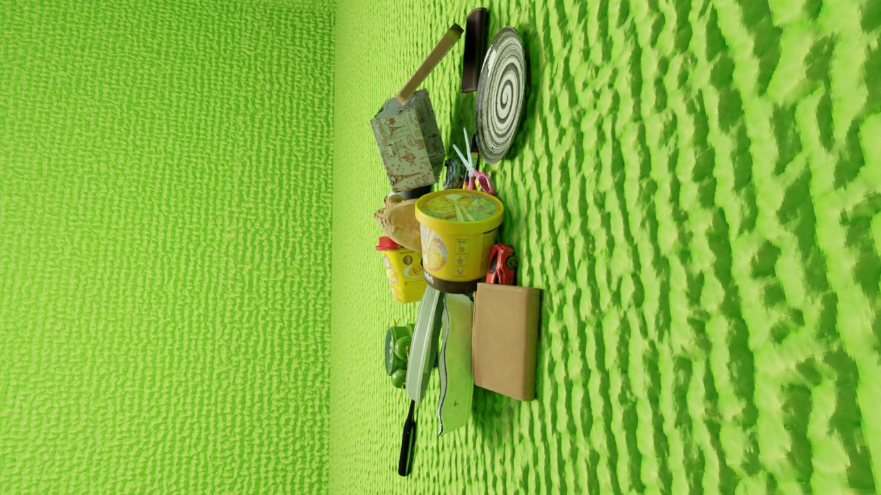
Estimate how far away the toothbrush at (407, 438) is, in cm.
127.3
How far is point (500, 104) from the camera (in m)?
0.829
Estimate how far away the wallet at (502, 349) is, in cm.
76.3
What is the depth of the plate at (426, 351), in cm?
99.7
